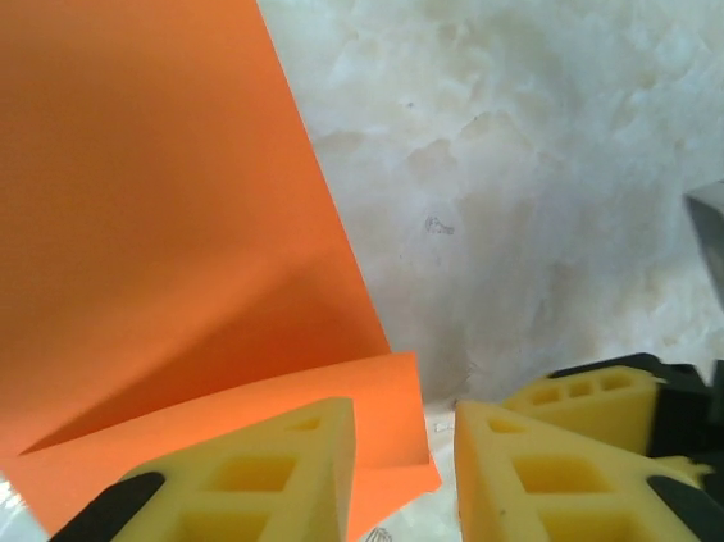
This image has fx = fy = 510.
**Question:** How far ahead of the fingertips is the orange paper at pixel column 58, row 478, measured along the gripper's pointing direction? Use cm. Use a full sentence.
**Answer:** The gripper's remaining advance to be level with the orange paper at pixel column 58, row 478 is 1.0 centimetres.

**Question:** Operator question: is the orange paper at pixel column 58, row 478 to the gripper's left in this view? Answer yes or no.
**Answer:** yes

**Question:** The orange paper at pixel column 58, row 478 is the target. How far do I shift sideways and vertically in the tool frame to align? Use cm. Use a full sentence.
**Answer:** The sideways and vertical offset from the gripper's axis to the orange paper at pixel column 58, row 478 is 8.1 centimetres left and 2.9 centimetres down.

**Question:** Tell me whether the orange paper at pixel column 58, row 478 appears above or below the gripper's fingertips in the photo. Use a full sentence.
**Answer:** The orange paper at pixel column 58, row 478 appears below the gripper's fingertips in the photo.

